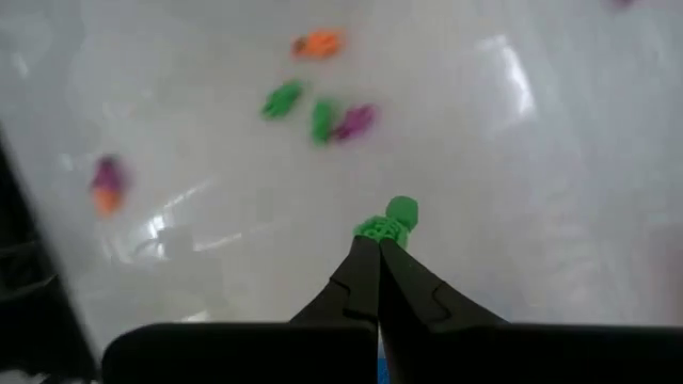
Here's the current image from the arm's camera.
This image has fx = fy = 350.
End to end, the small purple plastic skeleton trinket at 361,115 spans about 1.3 in.
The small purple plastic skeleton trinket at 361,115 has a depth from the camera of 9.6 in.
